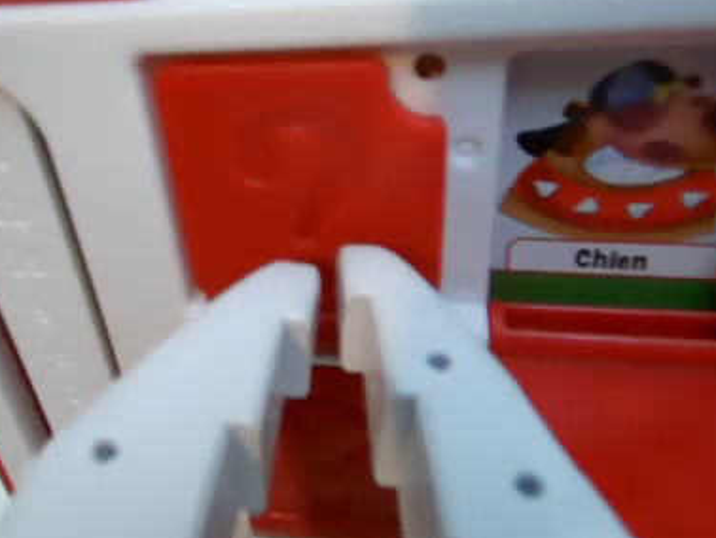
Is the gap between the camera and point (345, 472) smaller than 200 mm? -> Yes
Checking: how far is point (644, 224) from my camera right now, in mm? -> 71
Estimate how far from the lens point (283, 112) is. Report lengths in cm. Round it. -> 6
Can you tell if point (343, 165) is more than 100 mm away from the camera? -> No
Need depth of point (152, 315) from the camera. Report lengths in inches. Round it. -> 3
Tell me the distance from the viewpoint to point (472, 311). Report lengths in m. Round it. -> 0.08
